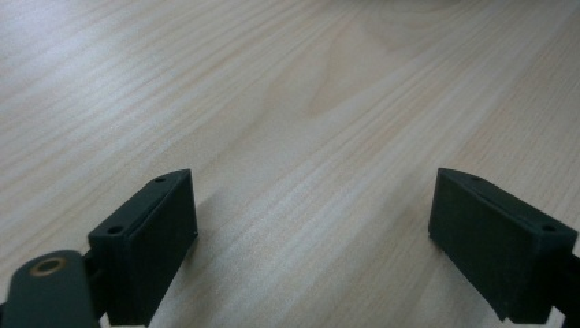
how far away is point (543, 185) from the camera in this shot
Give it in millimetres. It's about 115 millimetres away.
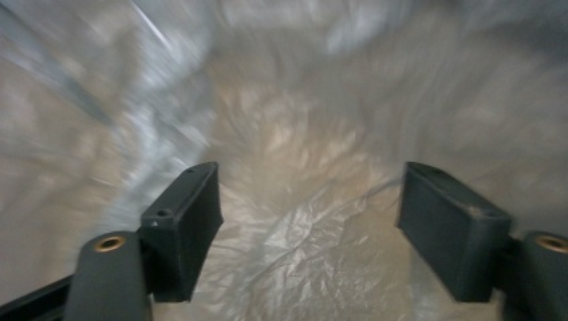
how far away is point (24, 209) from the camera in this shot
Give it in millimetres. It's about 291 millimetres away.
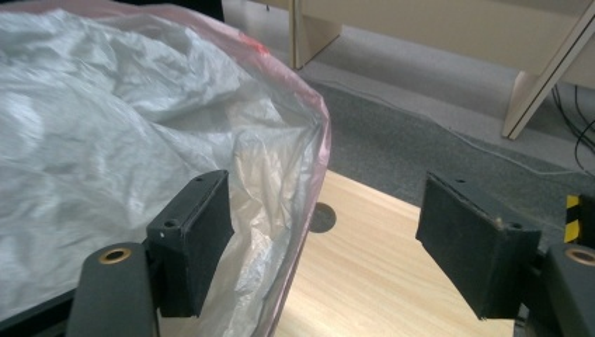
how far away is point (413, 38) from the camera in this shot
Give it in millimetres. It's about 1426 millimetres away.
